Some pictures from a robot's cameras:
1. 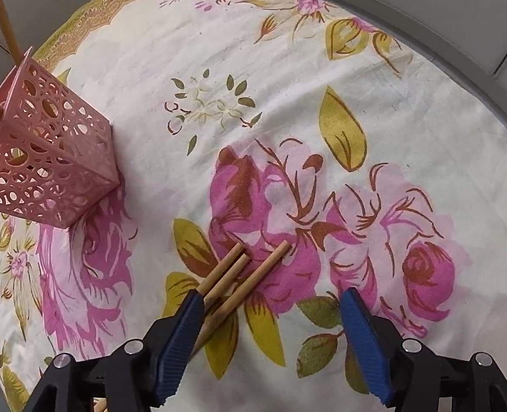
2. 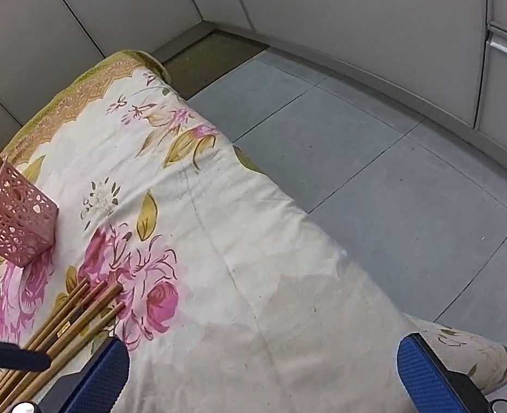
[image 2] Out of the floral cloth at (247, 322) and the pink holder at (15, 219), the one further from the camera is the pink holder.
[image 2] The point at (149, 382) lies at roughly 203 millimeters from the camera.
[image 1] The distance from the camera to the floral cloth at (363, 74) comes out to 142 millimeters.
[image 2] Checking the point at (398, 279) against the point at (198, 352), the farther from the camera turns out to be the point at (398, 279).
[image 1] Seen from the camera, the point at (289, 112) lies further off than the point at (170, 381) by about 77 millimeters.
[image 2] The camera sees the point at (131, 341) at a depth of 229 millimeters.
